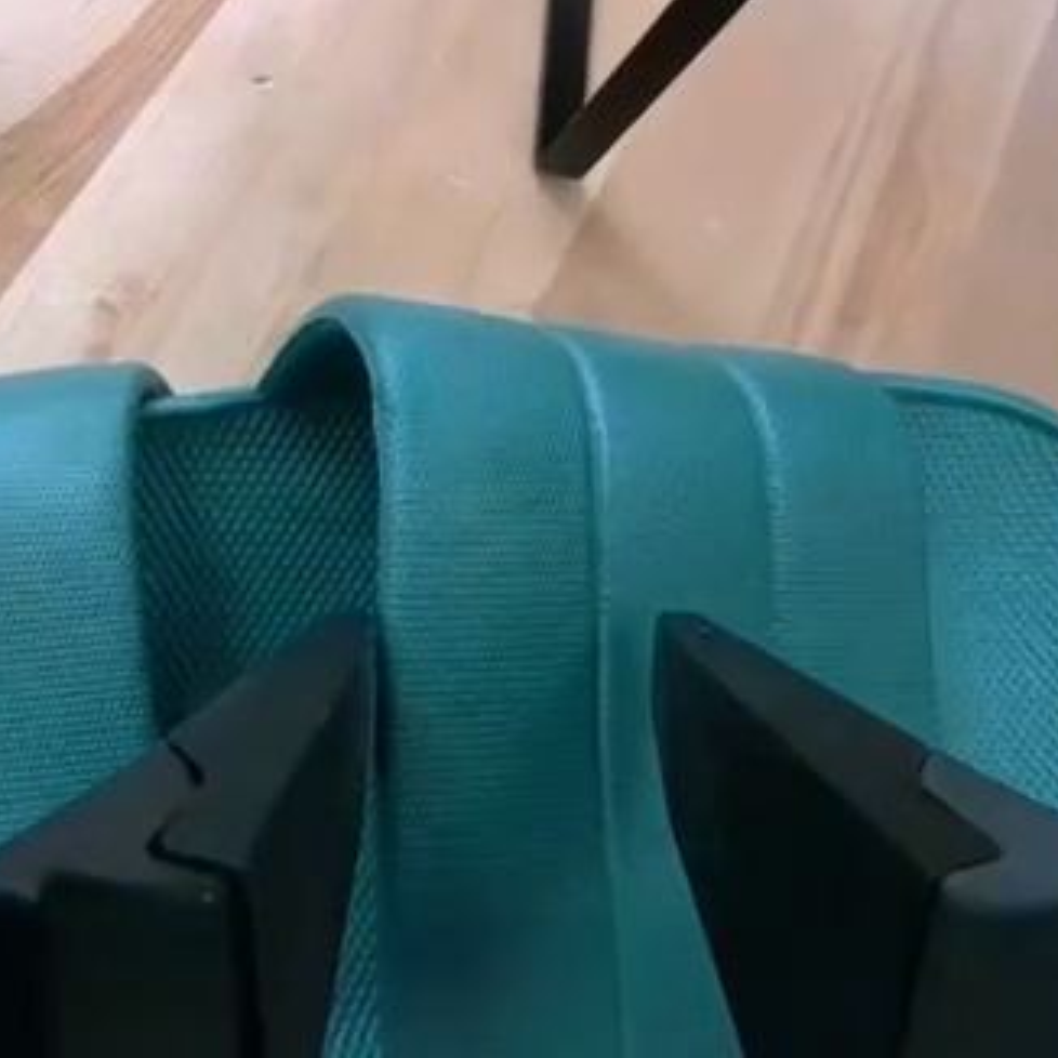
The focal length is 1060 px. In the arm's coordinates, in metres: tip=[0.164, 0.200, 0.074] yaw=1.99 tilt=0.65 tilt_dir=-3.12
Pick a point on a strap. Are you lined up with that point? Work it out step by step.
Strap: at (507, 816)
Spot straight below the gripper: (531, 666)
Error right in the picture ≈ -0.002 m
Error up in the picture ≈ -0.014 m
Picture right, in the arm's axes = (cos(yaw), sin(yaw)) = (cos(1.99), sin(1.99)) = (-0.407, 0.913)
Picture up, in the arm's axes = (-sin(yaw), cos(yaw)) = (-0.913, -0.407)
Move = error right * picture right + error up * picture up = -0.002 * (-0.407, 0.913) + (-0.014) * (-0.913, -0.407) = (0.014, 0.004) m
Target = tip + move = (0.164, 0.200) + (0.014, 0.004) = (0.178, 0.204) m
Distance to move = sqrt(0.014^2 + 0.004^2) = 0.015 m
Lined up (within 0.02 m)? 0.015 < 0.02, so yes
